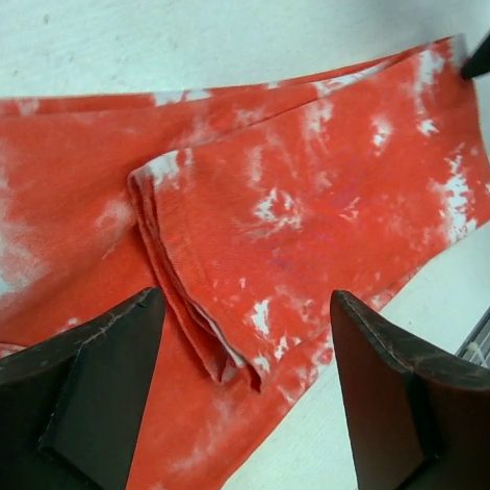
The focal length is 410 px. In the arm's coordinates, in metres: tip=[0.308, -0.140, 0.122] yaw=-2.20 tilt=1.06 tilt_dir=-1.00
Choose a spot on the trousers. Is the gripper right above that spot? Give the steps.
Trousers: pixel (330, 208)
Spot straight below the gripper: (157, 291)
Gap right in the picture ≈ 0.129 m
Gap up in the picture ≈ 0.059 m
Picture right, in the arm's axes = (cos(yaw), sin(yaw)) = (cos(-2.20), sin(-2.20)) = (-0.589, -0.808)
Picture up, in the arm's axes = (-sin(yaw), cos(yaw)) = (0.808, -0.589)
Move = gap right * picture right + gap up * picture up = 0.129 * (-0.589, -0.808) + 0.059 * (0.808, -0.589) = (-0.028, -0.139) m
Goal = tip + move = (0.308, -0.140) + (-0.028, -0.139) = (0.280, -0.279) m
Distance to move = sqrt((-0.028)^2 + (-0.139)^2) = 0.142 m
Lined up (within 0.02 m)? 0.142 >= 0.02, so no
